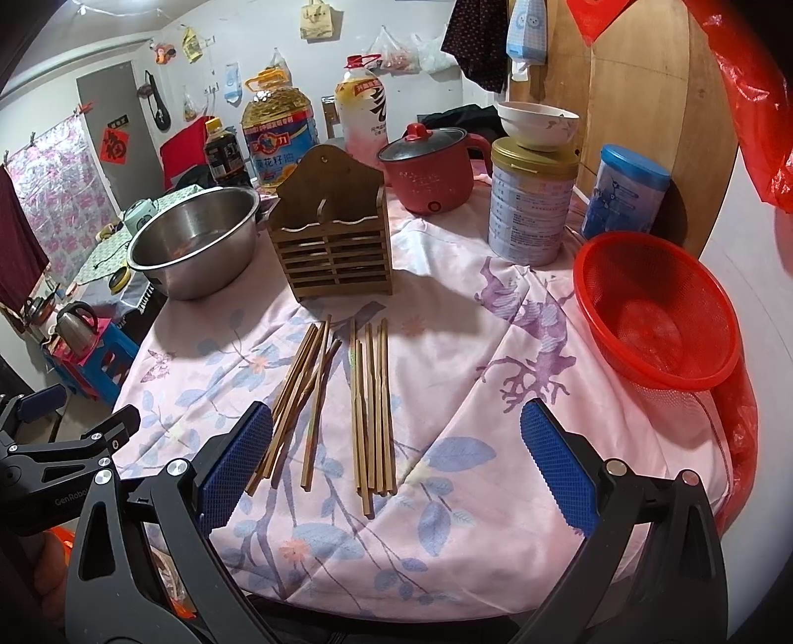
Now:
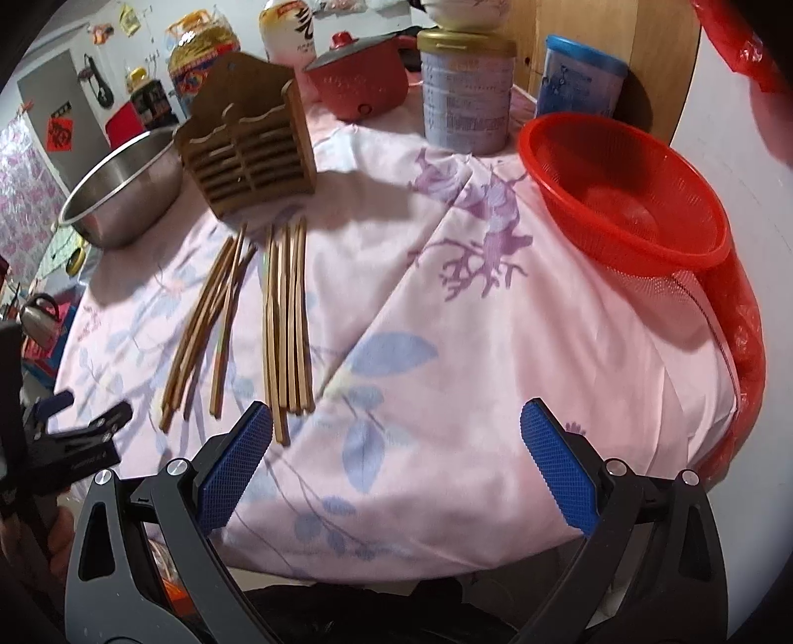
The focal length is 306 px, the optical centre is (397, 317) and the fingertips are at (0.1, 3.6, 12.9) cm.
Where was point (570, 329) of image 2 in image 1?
[597, 439]
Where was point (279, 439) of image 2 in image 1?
[366, 513]
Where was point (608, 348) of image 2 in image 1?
[624, 454]
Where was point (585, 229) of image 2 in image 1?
[618, 358]
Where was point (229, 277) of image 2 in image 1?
[316, 365]
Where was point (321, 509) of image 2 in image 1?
[400, 567]
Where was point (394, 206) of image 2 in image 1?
[464, 319]
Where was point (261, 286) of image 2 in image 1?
[348, 380]
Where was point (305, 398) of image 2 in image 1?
[390, 484]
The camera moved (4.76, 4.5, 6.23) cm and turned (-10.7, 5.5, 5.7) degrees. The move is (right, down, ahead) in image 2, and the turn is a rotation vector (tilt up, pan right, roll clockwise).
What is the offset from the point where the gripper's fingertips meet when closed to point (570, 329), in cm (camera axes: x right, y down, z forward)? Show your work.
Match in image 1: (597, 439)
Lens distortion: too large to triangulate
Estimated depth ≈ 21.1 cm
Right of the camera ≈ 13.5 cm
Down from the camera ≈ 0.9 cm
From the fingertips = (right, down, depth) − fingertips = (13.5, 0.9, 21.1) − (0.1, 3.6, 12.9) = (13.4, -2.7, 8.2) cm
Is that point where the fingertips would close? no
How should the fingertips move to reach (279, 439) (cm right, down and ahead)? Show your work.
Match in image 1: (366, 513)
Lens distortion: too large to triangulate
Estimated depth ≈ 19.1 cm
Right of the camera ≈ -8.2 cm
Down from the camera ≈ 8.5 cm
From the fingertips = (right, down, depth) − fingertips = (-8.2, 8.5, 19.1) − (0.1, 3.6, 12.9) = (-8.3, 4.9, 6.2) cm
Is that point where the fingertips would close? no
